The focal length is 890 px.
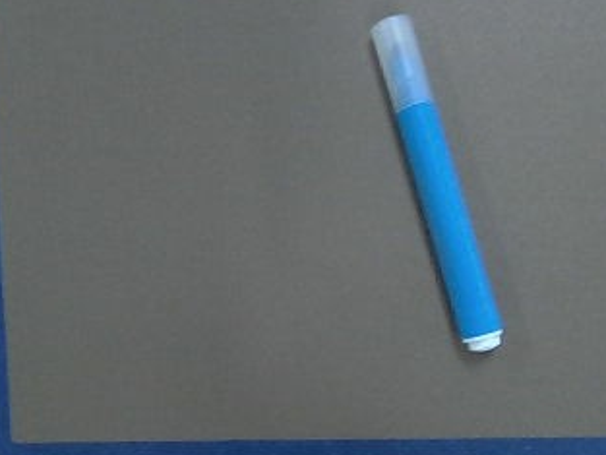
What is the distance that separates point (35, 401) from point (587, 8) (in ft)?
0.891

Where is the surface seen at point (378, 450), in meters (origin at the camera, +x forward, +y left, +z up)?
(0.352, -0.030, -0.089)

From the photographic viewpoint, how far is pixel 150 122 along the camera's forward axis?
0.370m

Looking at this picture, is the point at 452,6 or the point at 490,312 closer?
the point at 490,312

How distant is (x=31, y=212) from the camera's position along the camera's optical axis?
14.56 inches

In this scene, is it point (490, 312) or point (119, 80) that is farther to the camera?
point (119, 80)

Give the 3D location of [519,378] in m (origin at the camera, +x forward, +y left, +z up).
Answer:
(0.352, -0.085, -0.060)

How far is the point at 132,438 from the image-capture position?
1.177 ft

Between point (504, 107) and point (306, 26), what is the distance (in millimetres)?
85

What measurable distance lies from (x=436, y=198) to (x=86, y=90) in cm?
15.0

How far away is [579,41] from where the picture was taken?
36.2 cm

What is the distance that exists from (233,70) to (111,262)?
9.3 centimetres

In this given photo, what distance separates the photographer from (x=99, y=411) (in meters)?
0.361

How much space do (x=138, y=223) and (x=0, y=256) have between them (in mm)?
60

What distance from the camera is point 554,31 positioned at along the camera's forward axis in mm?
363

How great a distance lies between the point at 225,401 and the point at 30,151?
5.20 inches

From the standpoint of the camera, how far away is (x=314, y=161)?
0.364m

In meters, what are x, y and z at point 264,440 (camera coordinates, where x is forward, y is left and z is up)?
(0.356, 0.016, -0.086)

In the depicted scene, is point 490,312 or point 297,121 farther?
point 297,121

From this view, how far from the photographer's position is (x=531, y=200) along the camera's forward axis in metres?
0.358

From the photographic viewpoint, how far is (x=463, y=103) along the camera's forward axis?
363mm
